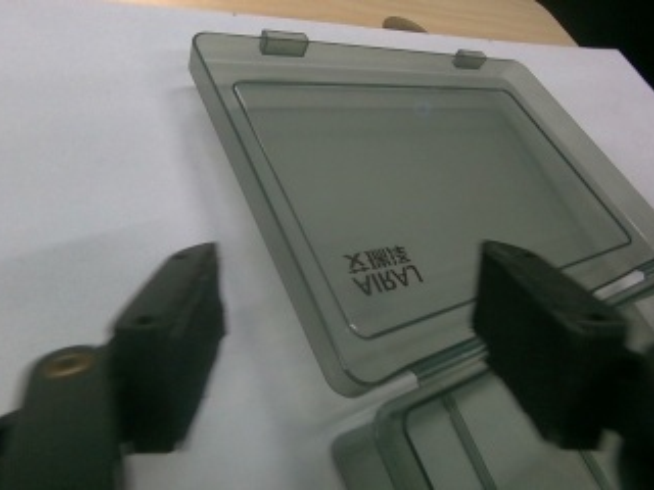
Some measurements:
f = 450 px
Prompt: Using depth, how far is the spot at pixel (567, 329) from the lid located at (426, 205)?
Response: Somewhere around 5.3 inches.

Prompt: Tell me the distance from the viewpoint to the lid located at (426, 205).
Response: Its depth is about 7.8 inches.

Prompt: Let me know the depth of the spot at pixel (195, 111).
Response: Roughly 6.6 inches from the viewpoint.

Prompt: Quick one: depth of the spot at pixel (178, 264)?
Response: 3.4 inches, roughly.

Prompt: How far does the spot at pixel (642, 115) lie from the point of view of this shot?
Response: That's 14.8 inches.

Prompt: I need to know which is nearer the camera, the spot at pixel (520, 123) or the spot at pixel (256, 403).
Response: It's the spot at pixel (256, 403).

Prompt: What's the distance between the spot at pixel (520, 123) and the spot at pixel (256, 403)?
Response: roughly 9.1 inches

Prompt: Of the spot at pixel (567, 329) and the spot at pixel (534, 442), is the latter farther from the camera? Return a boolean.
Response: True

